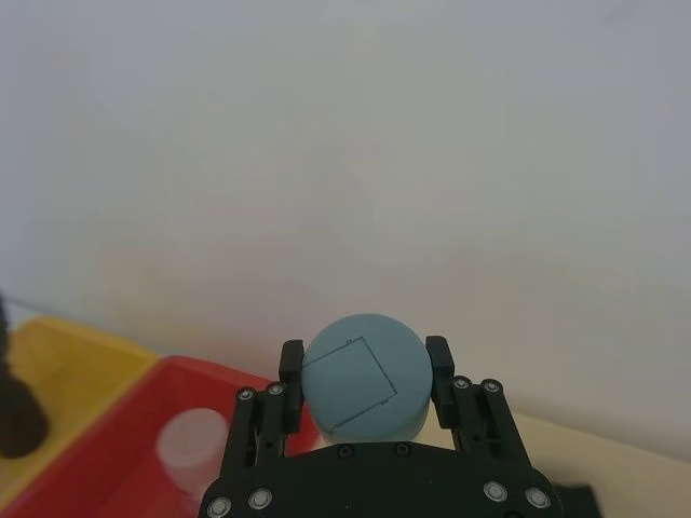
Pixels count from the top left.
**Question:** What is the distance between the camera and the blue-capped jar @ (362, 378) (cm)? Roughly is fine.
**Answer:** 15

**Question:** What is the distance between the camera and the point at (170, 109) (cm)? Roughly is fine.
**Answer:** 38

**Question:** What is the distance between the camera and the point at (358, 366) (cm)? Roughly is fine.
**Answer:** 15

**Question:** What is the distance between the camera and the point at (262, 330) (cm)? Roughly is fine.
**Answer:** 49

